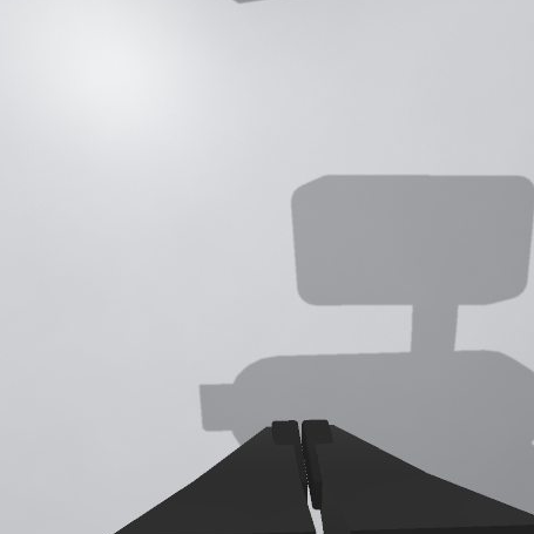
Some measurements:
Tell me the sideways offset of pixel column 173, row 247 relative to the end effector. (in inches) left by 1.5 inches
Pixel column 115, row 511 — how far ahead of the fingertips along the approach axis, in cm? 5.1 centimetres
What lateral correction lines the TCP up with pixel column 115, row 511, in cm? left by 7.1 centimetres
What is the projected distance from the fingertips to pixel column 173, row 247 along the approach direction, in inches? 2.0 inches
